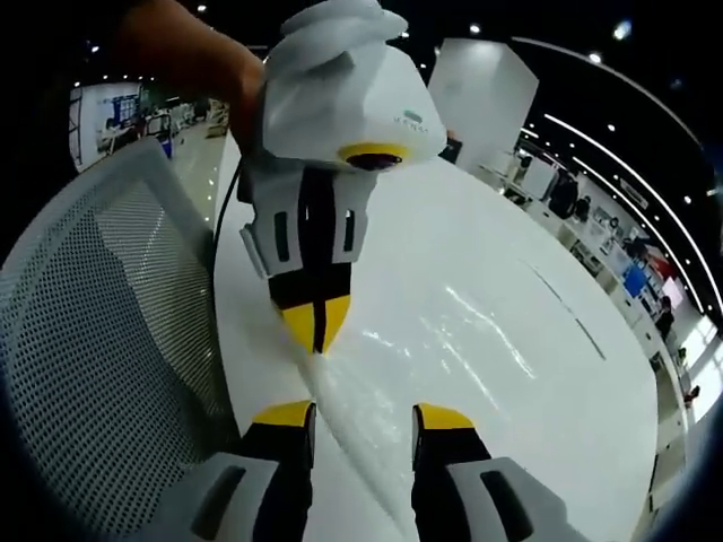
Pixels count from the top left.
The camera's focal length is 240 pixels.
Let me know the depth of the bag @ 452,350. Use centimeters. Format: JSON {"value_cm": 22.6}
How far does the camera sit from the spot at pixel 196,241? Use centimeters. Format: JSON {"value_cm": 23.3}
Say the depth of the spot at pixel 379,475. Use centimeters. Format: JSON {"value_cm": 12.7}
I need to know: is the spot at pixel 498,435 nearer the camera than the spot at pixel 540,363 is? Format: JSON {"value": true}
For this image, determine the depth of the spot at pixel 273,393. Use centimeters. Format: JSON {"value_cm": 15.3}
